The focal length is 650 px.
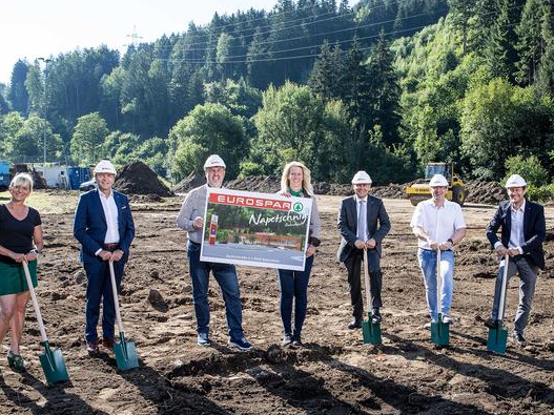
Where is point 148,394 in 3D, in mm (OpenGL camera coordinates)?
(-1202, -1754, -6092)

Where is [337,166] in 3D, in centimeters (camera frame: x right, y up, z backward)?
(610, 410, -6544)

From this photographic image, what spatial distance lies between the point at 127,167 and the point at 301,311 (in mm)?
40252

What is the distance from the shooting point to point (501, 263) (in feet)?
25.7

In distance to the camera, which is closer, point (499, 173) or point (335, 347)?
point (335, 347)

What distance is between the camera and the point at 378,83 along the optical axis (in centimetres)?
7302

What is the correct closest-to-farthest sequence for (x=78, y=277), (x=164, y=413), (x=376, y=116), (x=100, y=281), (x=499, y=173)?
(x=164, y=413) < (x=100, y=281) < (x=78, y=277) < (x=499, y=173) < (x=376, y=116)

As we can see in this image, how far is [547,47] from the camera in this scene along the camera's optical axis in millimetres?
62311

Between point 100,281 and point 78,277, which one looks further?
point 78,277

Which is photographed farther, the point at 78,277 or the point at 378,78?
the point at 378,78

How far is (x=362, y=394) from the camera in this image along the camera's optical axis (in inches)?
244

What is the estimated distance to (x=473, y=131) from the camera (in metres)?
56.1

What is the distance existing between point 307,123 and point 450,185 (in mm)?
35014

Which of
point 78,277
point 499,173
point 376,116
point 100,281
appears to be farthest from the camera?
point 376,116

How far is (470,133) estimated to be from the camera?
187 ft

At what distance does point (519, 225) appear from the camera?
7755 mm

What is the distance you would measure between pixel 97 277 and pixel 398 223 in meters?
20.1

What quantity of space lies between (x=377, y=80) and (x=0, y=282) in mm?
69384

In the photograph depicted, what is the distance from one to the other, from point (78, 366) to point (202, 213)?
2.12 m

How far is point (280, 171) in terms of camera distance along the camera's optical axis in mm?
66850

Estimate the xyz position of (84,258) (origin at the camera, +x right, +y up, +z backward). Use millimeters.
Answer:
(-2078, -556, -7016)

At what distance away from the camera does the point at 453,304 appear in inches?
422

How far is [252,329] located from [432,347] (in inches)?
94.0
